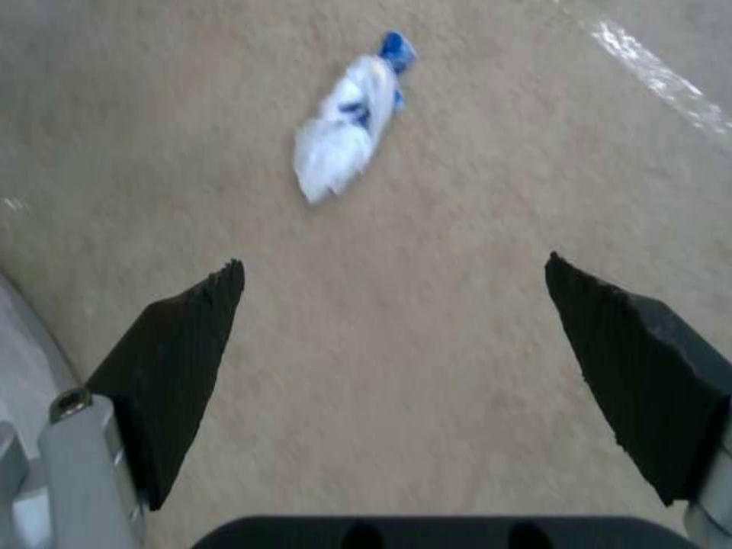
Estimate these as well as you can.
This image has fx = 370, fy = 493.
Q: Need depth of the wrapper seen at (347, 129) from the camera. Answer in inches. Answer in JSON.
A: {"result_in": 15.5}
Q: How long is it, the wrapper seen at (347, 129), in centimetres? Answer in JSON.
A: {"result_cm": 19.8}
